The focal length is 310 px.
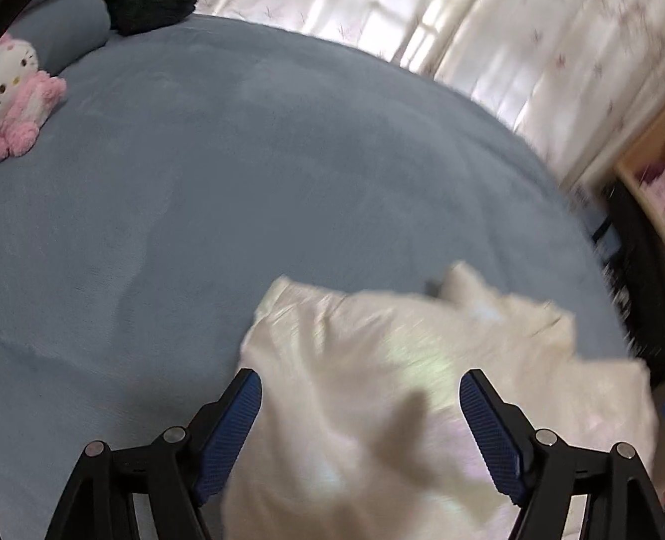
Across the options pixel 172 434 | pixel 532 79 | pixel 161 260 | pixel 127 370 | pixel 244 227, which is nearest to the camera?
pixel 172 434

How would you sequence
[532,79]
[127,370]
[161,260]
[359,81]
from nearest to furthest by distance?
[127,370]
[161,260]
[359,81]
[532,79]

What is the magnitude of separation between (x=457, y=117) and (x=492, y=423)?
2.732 feet

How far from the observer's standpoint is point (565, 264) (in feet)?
1.696

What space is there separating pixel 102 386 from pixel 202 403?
84 mm

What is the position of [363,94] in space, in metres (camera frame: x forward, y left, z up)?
(0.576, -0.057, 0.370)

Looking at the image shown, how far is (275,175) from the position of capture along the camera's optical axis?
0.352m

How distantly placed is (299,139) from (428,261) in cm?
23.9

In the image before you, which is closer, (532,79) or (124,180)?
(124,180)

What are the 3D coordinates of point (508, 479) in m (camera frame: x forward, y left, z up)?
(0.059, -0.046, -0.055)

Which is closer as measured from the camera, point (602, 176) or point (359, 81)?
point (359, 81)

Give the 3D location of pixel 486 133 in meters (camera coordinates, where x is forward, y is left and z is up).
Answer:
(0.729, -0.415, 0.388)

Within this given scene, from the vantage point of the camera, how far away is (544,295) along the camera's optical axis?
16.80 inches

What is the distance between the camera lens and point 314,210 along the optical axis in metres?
0.343

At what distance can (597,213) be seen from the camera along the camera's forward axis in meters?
0.917

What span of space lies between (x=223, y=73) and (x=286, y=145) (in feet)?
0.816

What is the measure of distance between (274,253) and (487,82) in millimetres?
1039

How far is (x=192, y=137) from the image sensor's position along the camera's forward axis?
34.5cm

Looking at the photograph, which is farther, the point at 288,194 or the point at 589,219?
the point at 589,219

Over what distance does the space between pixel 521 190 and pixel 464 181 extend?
0.219 meters

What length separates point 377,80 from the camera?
669mm

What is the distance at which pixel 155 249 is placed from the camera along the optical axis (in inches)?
10.00

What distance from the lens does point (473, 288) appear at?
0.942ft
